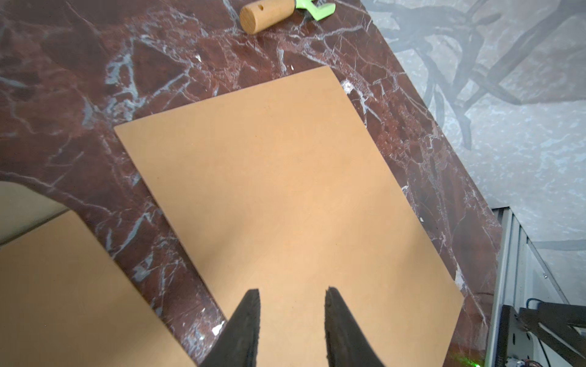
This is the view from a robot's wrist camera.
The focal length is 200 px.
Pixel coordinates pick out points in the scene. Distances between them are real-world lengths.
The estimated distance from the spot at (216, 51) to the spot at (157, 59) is fifty-three millimetres.
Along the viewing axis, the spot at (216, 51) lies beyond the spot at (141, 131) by forty-nine millimetres.
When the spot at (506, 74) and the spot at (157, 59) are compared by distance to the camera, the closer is the spot at (157, 59).
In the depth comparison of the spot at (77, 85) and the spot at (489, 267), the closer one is the spot at (77, 85).
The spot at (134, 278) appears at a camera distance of one hundred twenty-six millimetres.
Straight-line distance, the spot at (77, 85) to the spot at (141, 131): forty-six millimetres.
